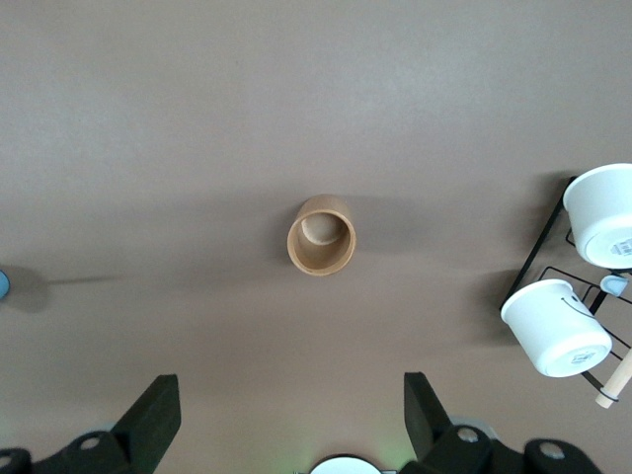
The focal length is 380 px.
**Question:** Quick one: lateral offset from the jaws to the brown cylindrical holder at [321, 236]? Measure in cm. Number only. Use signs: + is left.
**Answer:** -1.9

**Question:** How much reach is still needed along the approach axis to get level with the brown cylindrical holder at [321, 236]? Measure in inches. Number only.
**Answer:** 15.6

